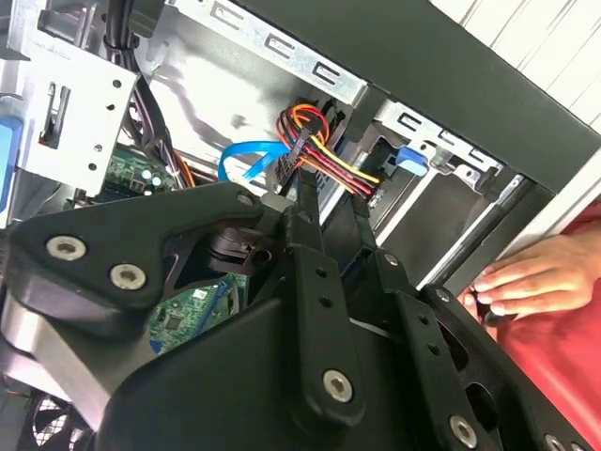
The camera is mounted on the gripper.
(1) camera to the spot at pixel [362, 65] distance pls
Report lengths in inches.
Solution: 6.0 inches
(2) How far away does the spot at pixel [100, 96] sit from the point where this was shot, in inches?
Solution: 6.0 inches
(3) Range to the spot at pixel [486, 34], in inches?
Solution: 6.2 inches
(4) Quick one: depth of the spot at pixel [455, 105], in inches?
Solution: 6.6 inches
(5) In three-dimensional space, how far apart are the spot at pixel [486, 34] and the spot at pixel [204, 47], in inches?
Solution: 8.5 inches
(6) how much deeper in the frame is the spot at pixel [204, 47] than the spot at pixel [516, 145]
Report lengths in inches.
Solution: 4.3 inches
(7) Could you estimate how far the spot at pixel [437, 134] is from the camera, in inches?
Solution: 7.1 inches
